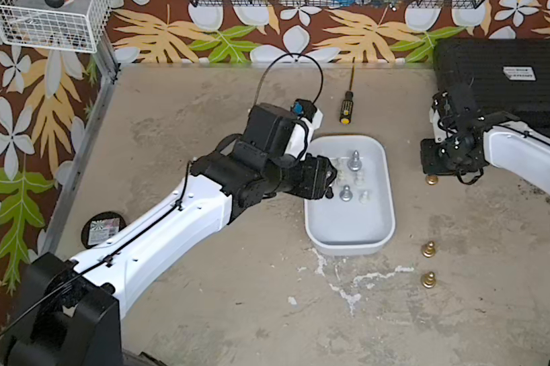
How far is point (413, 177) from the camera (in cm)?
102.6
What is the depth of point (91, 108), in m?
1.199
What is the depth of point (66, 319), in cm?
48.2
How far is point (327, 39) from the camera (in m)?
1.219
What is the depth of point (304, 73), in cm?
122.7
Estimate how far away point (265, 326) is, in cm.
84.5
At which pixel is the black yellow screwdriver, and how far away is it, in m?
(346, 117), 1.112 m
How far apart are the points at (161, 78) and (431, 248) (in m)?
0.774
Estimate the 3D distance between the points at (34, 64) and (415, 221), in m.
0.803
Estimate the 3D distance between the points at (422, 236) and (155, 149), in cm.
59.6
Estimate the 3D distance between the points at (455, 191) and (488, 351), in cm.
30.3
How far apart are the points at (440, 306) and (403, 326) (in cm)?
7.6
